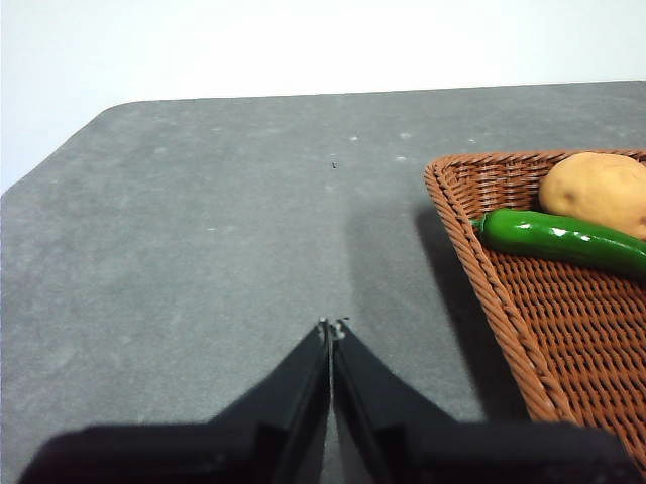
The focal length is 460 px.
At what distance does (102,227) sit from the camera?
0.414 meters

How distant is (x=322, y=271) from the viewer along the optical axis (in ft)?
1.153

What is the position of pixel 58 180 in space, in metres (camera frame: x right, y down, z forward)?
(-0.295, -0.067, 0.498)

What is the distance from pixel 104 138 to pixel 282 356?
466 millimetres

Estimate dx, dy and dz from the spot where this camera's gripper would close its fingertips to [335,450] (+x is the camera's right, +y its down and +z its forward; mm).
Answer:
(1, 75, 108)

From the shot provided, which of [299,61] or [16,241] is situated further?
[299,61]

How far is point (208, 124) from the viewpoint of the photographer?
0.633 m

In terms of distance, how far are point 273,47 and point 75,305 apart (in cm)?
51.0

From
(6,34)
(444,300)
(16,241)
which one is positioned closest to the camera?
(444,300)

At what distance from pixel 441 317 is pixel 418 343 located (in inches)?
1.16

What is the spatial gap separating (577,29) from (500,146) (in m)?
0.321

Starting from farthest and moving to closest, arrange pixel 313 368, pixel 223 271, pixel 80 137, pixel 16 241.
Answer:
pixel 80 137 > pixel 16 241 > pixel 223 271 > pixel 313 368

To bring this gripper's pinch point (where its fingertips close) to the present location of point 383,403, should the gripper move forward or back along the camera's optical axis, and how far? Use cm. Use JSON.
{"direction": "back", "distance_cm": 4.0}

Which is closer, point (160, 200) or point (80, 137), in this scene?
point (160, 200)

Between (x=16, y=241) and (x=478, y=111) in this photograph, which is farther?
(x=478, y=111)

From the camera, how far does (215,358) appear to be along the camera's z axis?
282 mm

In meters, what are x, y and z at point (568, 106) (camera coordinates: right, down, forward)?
(0.332, -0.191, 0.643)

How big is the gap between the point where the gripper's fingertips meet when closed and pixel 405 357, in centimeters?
16.6

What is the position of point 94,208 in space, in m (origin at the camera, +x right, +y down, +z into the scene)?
(-0.228, -0.033, 0.445)

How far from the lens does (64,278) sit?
35.3cm

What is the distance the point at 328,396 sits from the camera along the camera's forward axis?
117mm

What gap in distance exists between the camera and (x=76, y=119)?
737mm

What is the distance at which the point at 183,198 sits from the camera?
0.455 meters

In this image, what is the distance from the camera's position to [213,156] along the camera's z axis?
1.772 feet

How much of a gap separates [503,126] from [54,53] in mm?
652

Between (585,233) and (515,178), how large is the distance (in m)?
0.077

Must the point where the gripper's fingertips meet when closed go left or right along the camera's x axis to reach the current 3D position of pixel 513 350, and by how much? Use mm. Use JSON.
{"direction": "right", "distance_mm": 77}
